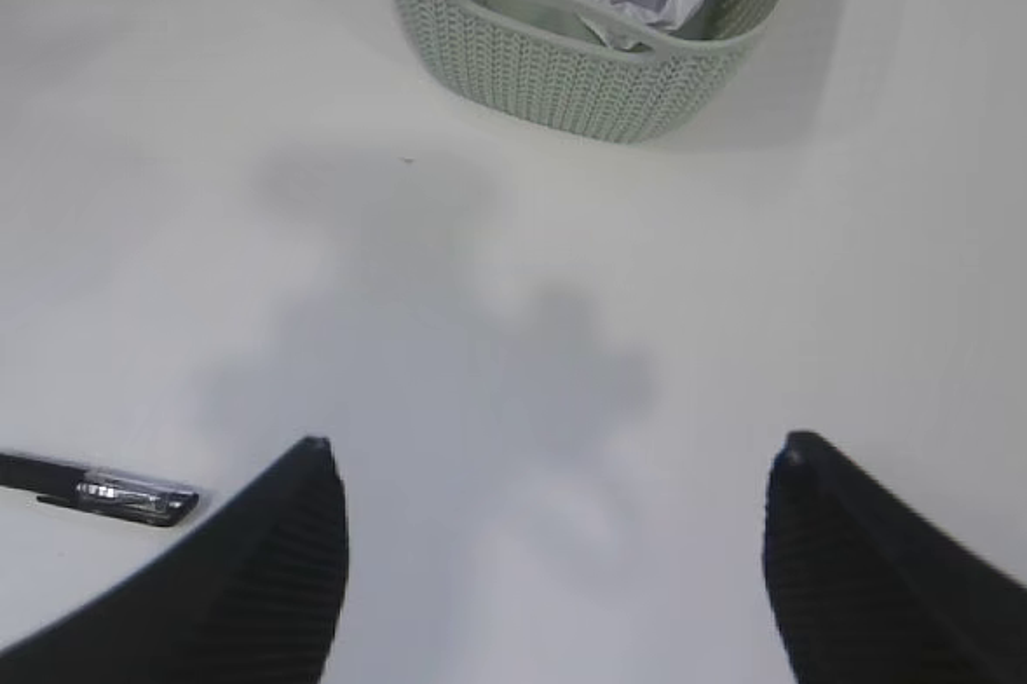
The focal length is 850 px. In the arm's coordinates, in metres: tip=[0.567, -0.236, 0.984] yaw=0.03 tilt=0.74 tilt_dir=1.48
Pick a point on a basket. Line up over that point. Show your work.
Basket: at (593, 88)
Where the gripper would land: (480, 513)
Offset right in the image ~ 0.038 m
Offset up in the image ~ 0.154 m
Image right, in the arm's axes = (cos(yaw), sin(yaw)) = (cos(0.03), sin(0.03)) = (1.000, 0.030)
Image up, in the arm's axes = (-sin(yaw), cos(yaw)) = (-0.030, 1.000)
Move = offset right * image right + offset up * image up = 0.038 * (1.000, 0.030) + 0.154 * (-0.030, 1.000) = (0.033, 0.155) m
New position = tip + move = (0.567, -0.236) + (0.033, 0.155) = (0.600, -0.081) m
Distance to move = sqrt(0.033**2 + 0.155**2) = 0.158 m
Already lined up (within 0.02 m)? 0.158 >= 0.02, so no
